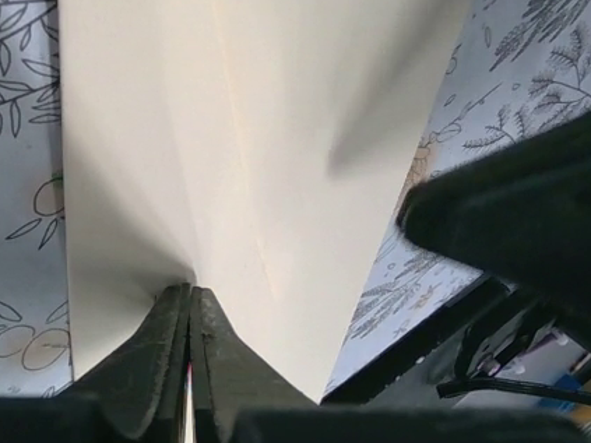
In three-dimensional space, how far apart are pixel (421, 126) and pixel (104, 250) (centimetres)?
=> Around 10.1 cm, point to point.
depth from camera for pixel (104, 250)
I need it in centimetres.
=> It's 12.1 cm away.
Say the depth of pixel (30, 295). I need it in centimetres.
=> I'd say 11.5 cm.
